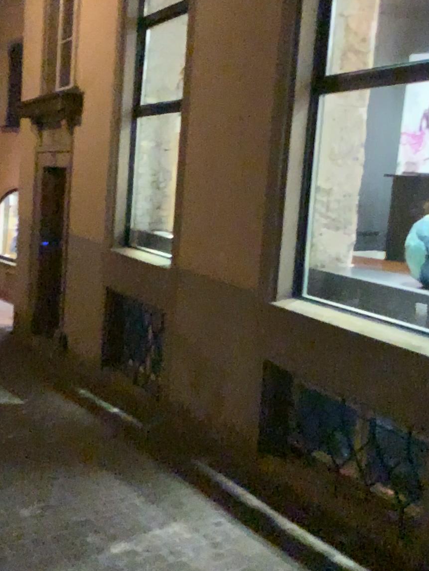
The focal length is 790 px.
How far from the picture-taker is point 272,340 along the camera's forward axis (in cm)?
499

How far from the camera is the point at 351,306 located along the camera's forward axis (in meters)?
4.78

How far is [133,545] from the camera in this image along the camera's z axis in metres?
4.03

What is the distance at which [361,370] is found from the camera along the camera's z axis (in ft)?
14.0

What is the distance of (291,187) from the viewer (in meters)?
4.98

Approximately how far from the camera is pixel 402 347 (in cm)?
397

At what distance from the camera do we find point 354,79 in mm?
4476

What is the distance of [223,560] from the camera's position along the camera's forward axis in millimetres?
3912

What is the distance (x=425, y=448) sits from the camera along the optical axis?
3.84 m

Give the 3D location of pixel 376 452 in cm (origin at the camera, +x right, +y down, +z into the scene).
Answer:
(85, 87, 425)
